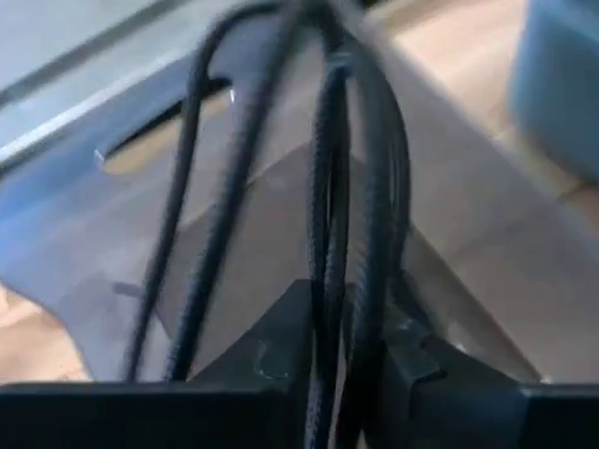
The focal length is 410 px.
1. Could you estimate how far pixel [58, 39] is from the camera, in cm?
155.2 centimeters
2. What depth does the camera see pixel [94, 341] at, in cm?
20.3 centimeters
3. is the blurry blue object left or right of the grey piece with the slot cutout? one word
Right
4. Depth of the point at [261, 262] from the viewer, in cm?
19.8 centimeters
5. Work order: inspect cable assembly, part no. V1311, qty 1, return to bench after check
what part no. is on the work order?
The part number is V1311.
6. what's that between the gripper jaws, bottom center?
black braided cable
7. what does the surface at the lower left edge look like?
light brown, wood-look
8. How far away from the viewer does pixel [419, 415] sit, in cm?
5.7 centimeters
